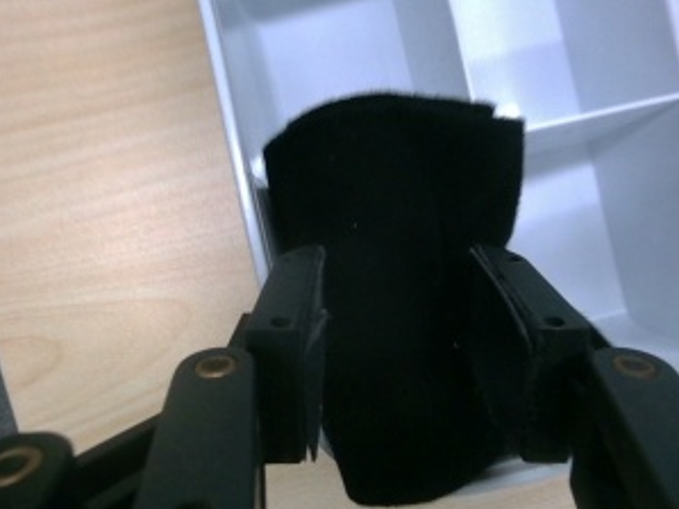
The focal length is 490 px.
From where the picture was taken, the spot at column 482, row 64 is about 7.3 in away.
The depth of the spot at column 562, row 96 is 7.4 in.
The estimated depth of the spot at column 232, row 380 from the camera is 2.6 in.
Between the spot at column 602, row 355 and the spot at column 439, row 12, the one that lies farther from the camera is the spot at column 439, row 12.
